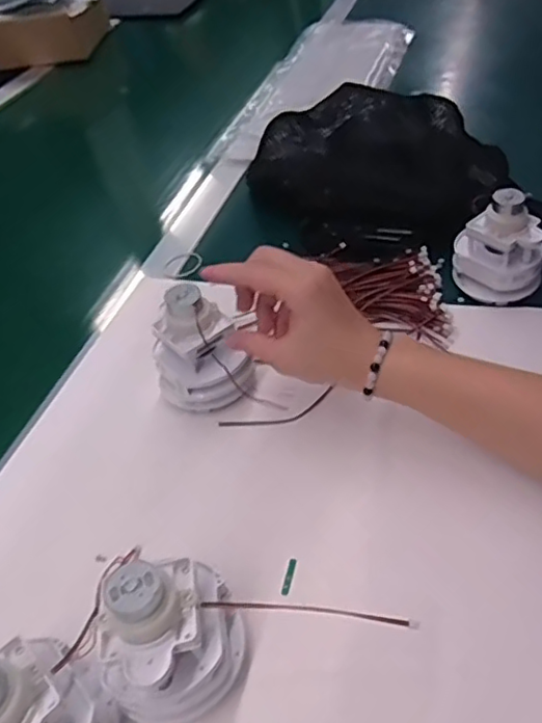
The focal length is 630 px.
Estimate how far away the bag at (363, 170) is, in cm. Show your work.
Endpoints: (246, 183), (516, 185)
Physical span ≈ 25.1 cm
Span in pixels = √((516 - 246)² + (185 - 183)²) = 270 px
Depth = focal length × physical span / span in pixels = 630 × 25.1 / 270 = 58.6 cm
